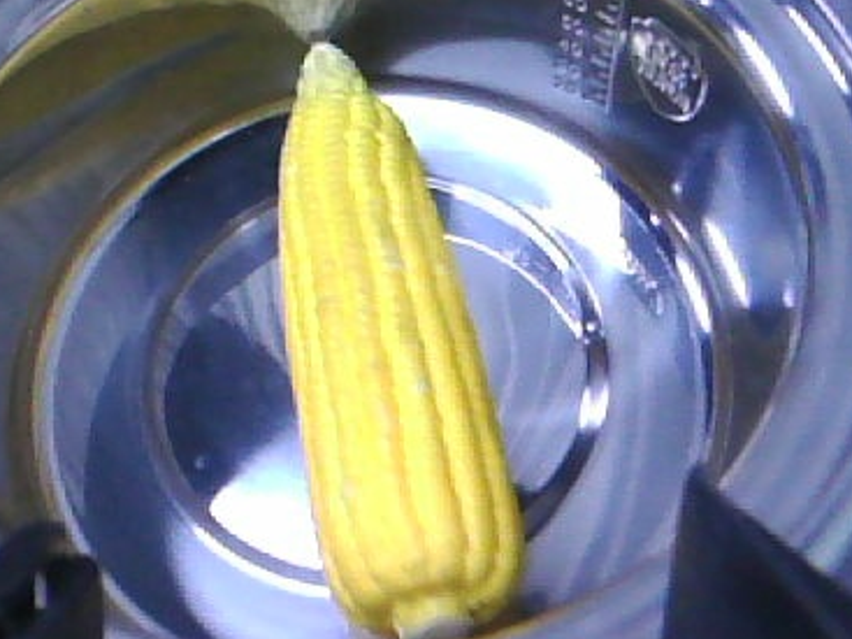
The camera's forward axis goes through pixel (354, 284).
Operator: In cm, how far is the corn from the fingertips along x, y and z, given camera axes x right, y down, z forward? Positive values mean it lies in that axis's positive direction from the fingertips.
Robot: [0.7, 0.2, 14.2]
